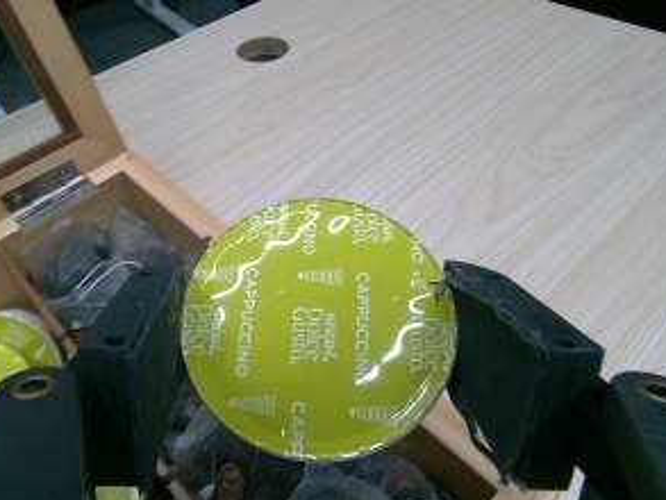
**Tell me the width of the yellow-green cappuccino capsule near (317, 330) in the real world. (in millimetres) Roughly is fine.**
Somewhere near 48 mm.

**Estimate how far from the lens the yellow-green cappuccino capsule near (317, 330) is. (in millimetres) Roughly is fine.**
84 mm or so.

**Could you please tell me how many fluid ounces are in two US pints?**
32 US fluid ounces

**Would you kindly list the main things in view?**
Coffee capsule, gripper jaws, wooden box, plastic bags, table

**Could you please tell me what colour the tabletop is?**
The tabletop is a pale, light wood colour.

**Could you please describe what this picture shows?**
A gripper with dark jaws is holding a yellow-green Dolce Gusto cappuccino capsule above an open wooden box on a light wood table.

